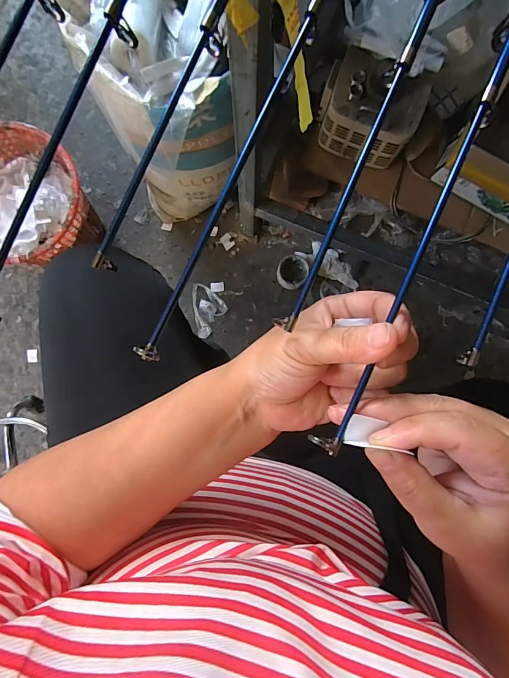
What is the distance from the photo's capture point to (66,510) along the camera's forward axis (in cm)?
23.1

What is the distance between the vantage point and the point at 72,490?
234mm

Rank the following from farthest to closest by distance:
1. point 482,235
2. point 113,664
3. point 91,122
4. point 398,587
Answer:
1. point 91,122
2. point 482,235
3. point 398,587
4. point 113,664

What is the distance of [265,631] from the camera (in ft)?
0.527

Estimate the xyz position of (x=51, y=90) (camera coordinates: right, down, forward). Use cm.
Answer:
(-55.3, -67.9, 100.7)

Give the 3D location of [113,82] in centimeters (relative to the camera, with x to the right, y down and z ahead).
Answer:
(-22.4, -40.8, 58.7)

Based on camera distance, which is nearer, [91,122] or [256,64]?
[256,64]

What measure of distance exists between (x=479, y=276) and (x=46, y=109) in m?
1.253

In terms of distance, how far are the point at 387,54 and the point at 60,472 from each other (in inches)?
34.91

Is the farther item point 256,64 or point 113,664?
point 256,64

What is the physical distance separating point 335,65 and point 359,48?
5.3cm

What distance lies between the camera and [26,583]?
0.204 metres

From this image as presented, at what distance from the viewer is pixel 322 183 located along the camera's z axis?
916mm

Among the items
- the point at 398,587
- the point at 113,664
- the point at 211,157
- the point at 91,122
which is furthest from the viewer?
the point at 91,122

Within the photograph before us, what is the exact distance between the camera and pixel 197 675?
0.143 meters

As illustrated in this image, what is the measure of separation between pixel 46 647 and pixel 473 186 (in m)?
1.003

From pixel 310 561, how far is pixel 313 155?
2.924ft

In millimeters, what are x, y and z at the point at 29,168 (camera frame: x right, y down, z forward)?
(-498, -378, 817)

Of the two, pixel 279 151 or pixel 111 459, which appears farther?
pixel 279 151

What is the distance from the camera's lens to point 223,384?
234mm

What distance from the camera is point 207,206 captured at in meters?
0.935

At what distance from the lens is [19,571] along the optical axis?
0.203m

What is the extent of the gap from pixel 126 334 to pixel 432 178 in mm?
795
